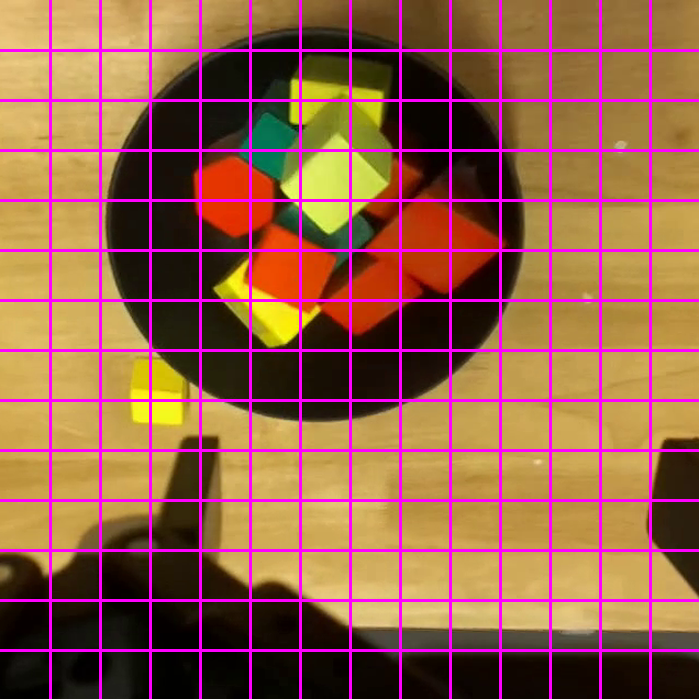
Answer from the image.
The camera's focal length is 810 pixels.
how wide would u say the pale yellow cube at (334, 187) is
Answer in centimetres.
4.4 cm.
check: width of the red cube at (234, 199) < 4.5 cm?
Yes.
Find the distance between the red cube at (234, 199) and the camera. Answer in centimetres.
35.6 cm.
